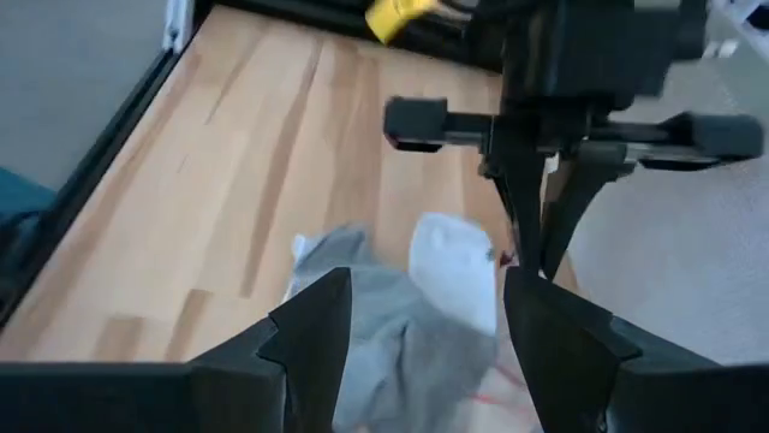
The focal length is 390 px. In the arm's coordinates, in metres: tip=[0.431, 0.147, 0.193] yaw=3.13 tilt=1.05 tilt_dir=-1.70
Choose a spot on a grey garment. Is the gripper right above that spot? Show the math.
Grey garment: pixel (397, 343)
Going straight down, the gripper lands at: (354, 412)
Offset right in the image ~ 0.024 m
Offset up in the image ~ 0.040 m
Image right, in the arm's axes = (cos(yaw), sin(yaw)) = (cos(3.13), sin(3.13)) = (-1.000, 0.012)
Image up, in the arm's axes = (-sin(yaw), cos(yaw)) = (-0.012, -1.000)
Move = offset right * image right + offset up * image up = 0.024 * (-1.000, 0.012) + 0.040 * (-0.012, -1.000) = (-0.024, -0.040) m
Target = tip + move = (0.431, 0.147) + (-0.024, -0.040) = (0.407, 0.107) m
Length of the move = sqrt((-0.024)**2 + (-0.040)**2) = 0.047 m
Lined up (within 0.02 m)? 0.047 >= 0.02, so no
